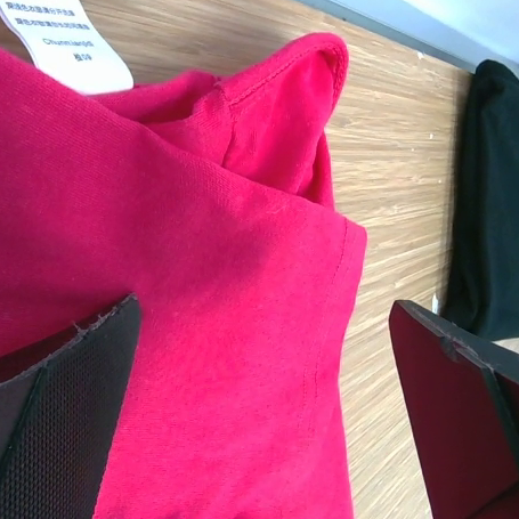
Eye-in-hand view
(1) If the image gets a direction arrow showing which way the gripper must move to reach the white label at pixel (37, 2), does it point right or left?
Solution: left
(2) To move the white label at pixel (37, 2) away from the middle of the image, do I slide it left or right?
Solution: left
(3) If this photo were printed as a transparency, would the red cloth at pixel (180, 193) appear on the left or right when viewed face-down?
Solution: right
